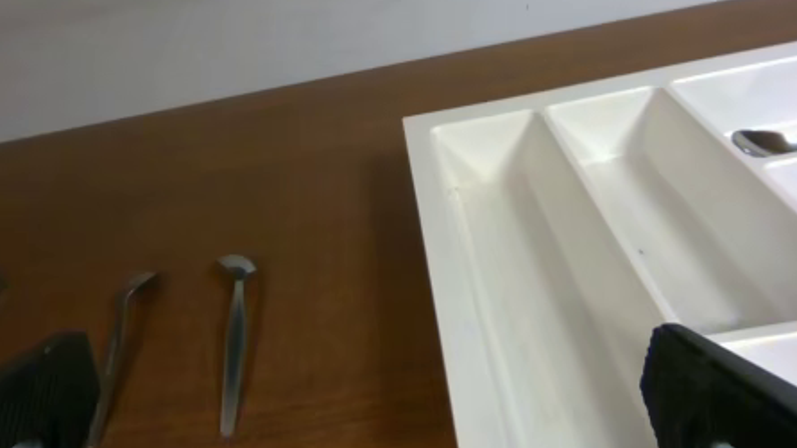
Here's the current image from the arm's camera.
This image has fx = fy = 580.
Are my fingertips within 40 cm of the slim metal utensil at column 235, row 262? Yep.
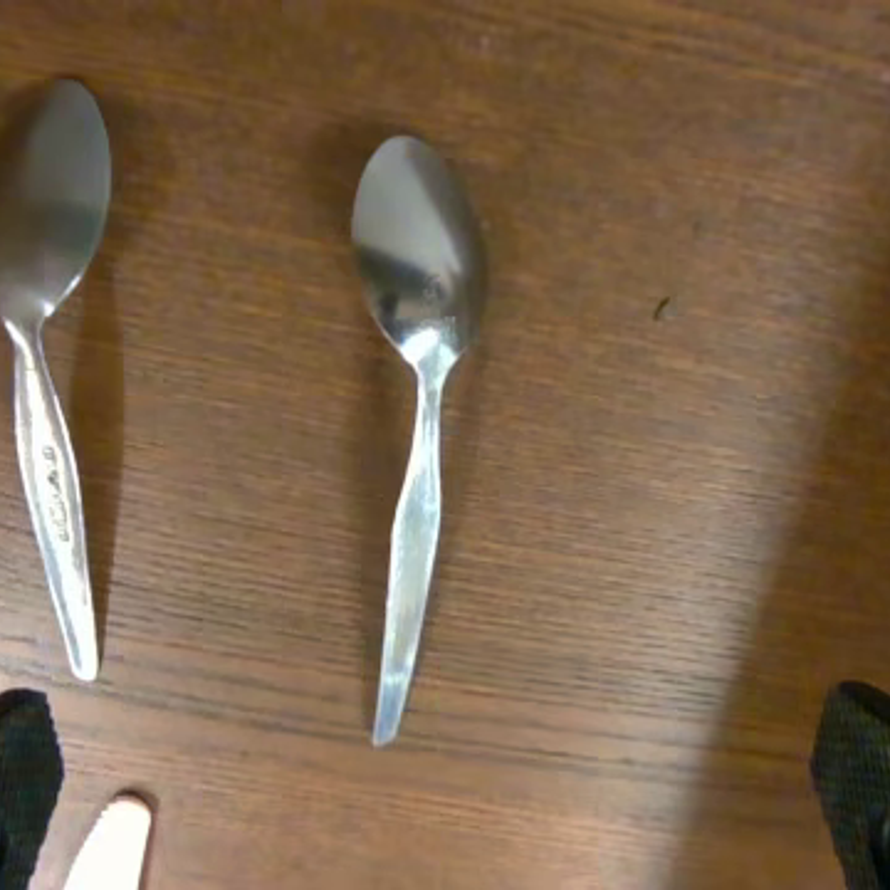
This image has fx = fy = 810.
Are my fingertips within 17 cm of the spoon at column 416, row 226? Yep.
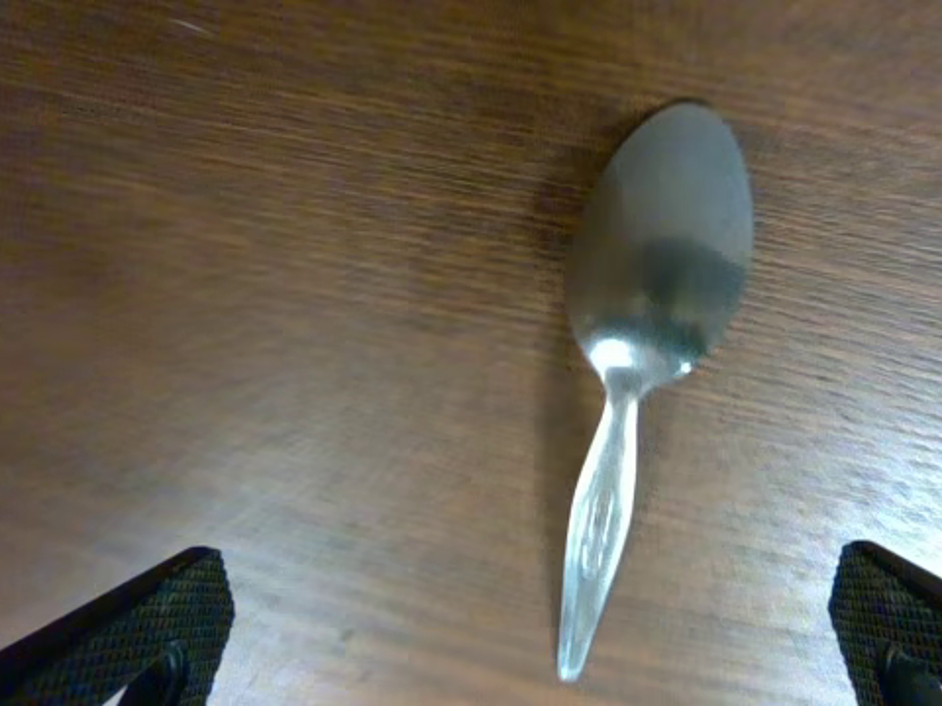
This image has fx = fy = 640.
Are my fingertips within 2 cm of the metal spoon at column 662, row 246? Nope.
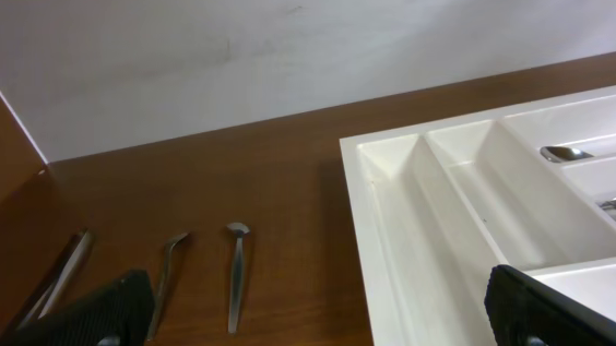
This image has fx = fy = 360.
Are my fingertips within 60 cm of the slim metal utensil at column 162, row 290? Yep.
